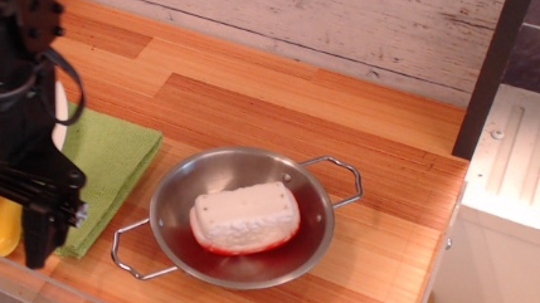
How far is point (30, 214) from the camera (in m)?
0.38
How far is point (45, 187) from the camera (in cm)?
37.8
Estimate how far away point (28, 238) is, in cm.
39.0
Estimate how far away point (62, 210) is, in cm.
38.0
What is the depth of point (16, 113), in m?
0.36
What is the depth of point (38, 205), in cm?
37.4
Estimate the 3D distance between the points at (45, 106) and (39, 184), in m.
0.04
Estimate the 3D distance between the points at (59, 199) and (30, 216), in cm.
1.7
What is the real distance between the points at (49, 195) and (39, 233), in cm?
2.1
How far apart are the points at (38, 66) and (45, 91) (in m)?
0.02
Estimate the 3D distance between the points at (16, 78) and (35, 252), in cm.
9.6
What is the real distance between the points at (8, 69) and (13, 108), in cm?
2.4
